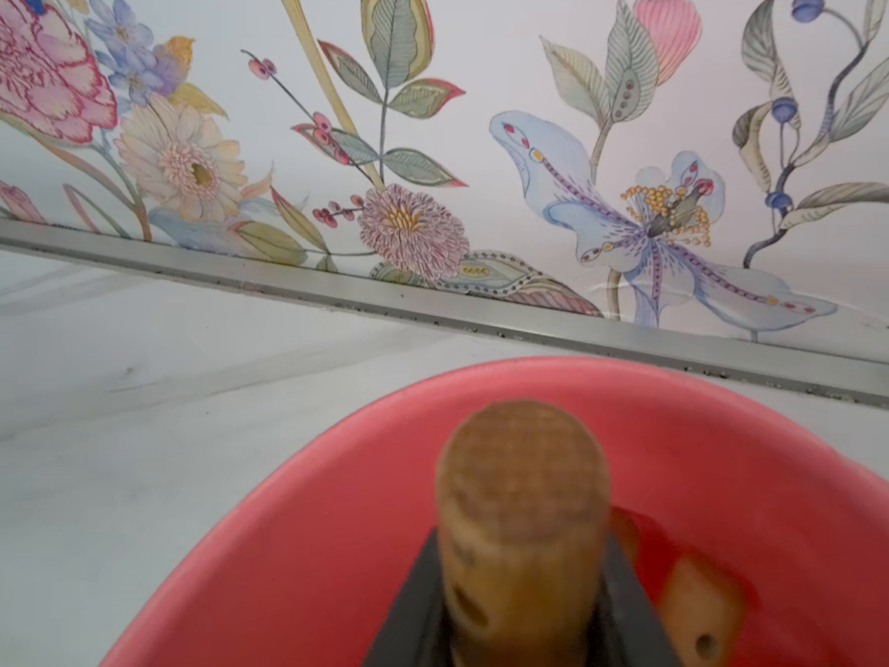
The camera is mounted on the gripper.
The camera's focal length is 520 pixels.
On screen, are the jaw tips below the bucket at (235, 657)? No.
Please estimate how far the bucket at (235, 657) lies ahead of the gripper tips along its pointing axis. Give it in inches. Looks like 0.5 inches.
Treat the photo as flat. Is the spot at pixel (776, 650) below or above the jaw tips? In the photo, the spot at pixel (776, 650) is below the jaw tips.
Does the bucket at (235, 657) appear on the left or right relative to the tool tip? My answer: left.
